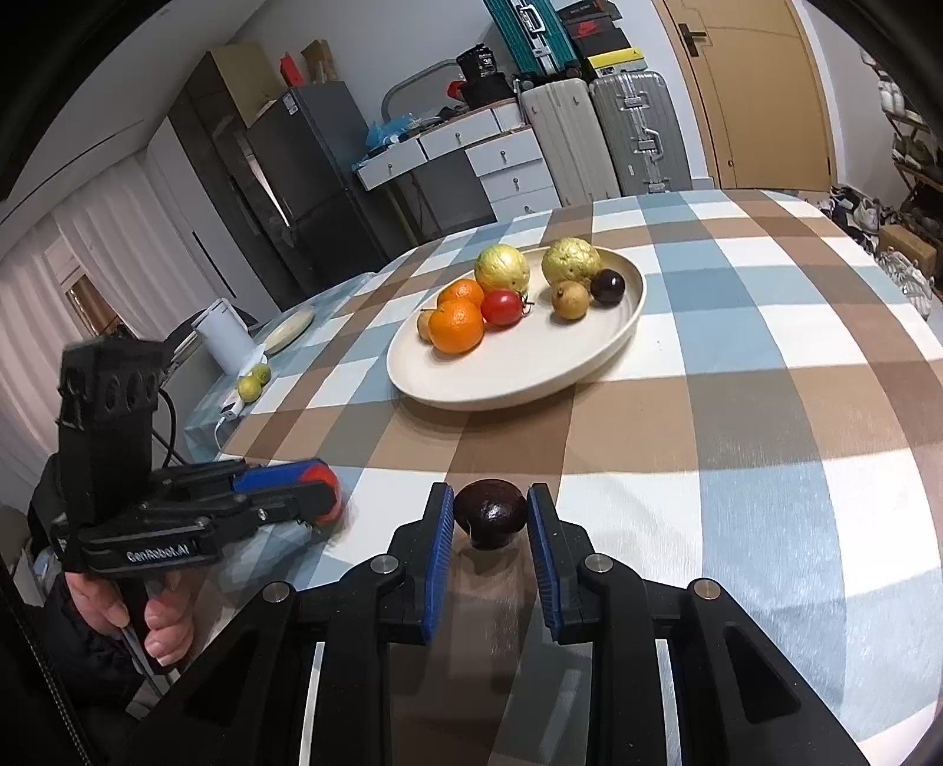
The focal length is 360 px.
Does the dark fruit @ (x=489, y=506) fail to be farther from the lens than the red tomato @ (x=502, y=307)?
yes
For the dark fruit @ (x=489, y=506) and the red tomato @ (x=502, y=307) to be equally far from the camera by moving only the red tomato @ (x=502, y=307), should the red tomato @ (x=502, y=307) go away from the camera or toward the camera?
toward the camera
Would the dark fruit @ (x=489, y=506) have a bigger row number than the red tomato @ (x=502, y=307) in an image array where row 0 is the top?
yes
